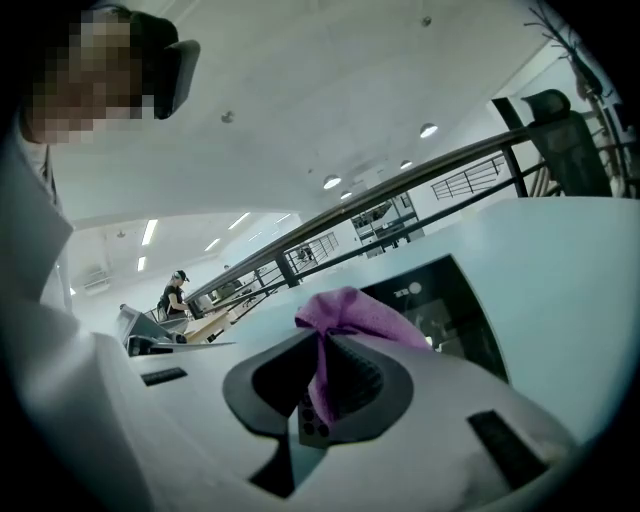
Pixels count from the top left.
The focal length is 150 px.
Operator: Do you have the railing in sight? Return a boolean.
Robot: true
Operator: Am I right that the spot at (359, 224) is closer to the camera than the spot at (216, 190), or not? Return a boolean.
Robot: false
